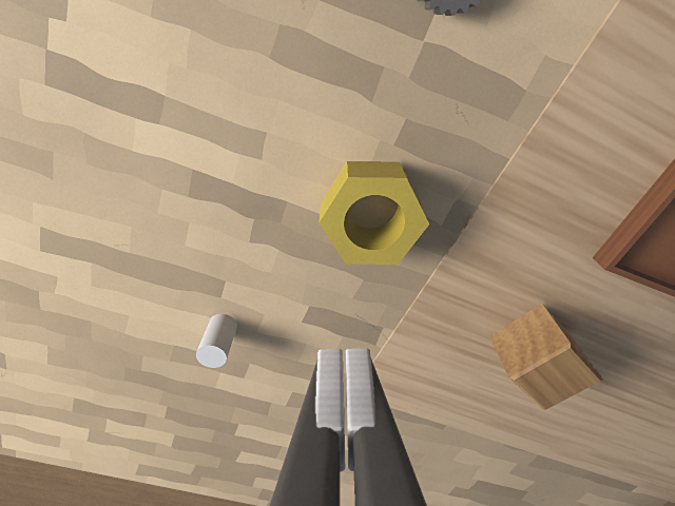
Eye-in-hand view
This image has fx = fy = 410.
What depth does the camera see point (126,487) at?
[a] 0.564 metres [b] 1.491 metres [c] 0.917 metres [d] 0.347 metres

[b]

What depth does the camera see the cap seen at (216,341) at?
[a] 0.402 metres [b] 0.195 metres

[b]

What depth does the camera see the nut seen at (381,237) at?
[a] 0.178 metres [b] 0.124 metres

[a]

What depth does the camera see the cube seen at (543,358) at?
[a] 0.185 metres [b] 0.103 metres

[a]

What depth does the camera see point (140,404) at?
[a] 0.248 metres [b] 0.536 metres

[a]

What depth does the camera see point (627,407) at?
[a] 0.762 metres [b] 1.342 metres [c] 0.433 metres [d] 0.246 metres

[d]

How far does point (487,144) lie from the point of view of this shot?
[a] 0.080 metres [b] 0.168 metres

[b]

